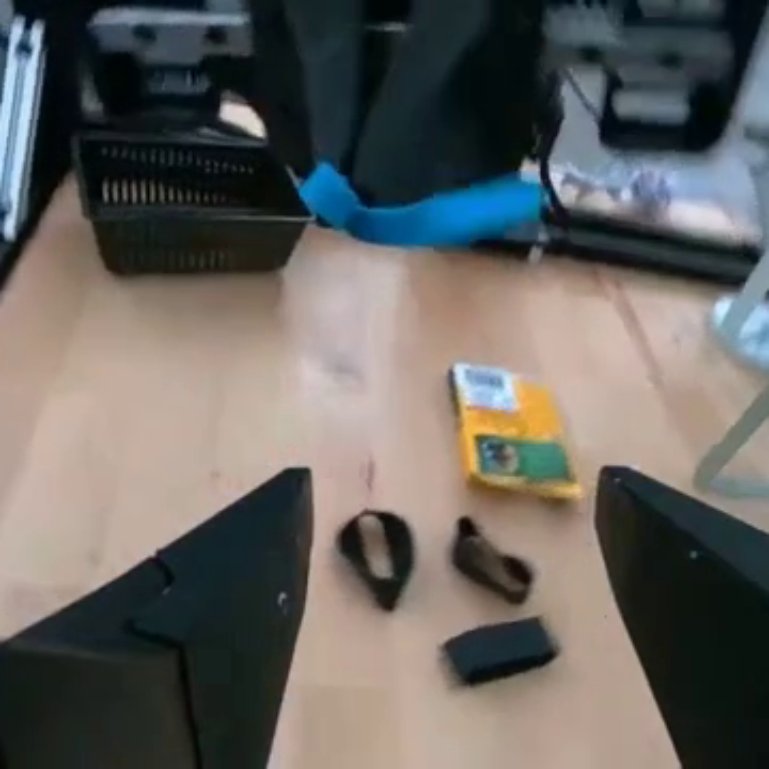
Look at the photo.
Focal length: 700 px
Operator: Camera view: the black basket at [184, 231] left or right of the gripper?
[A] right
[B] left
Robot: B
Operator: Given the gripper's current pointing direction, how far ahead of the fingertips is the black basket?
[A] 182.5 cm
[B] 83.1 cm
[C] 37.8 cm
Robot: C
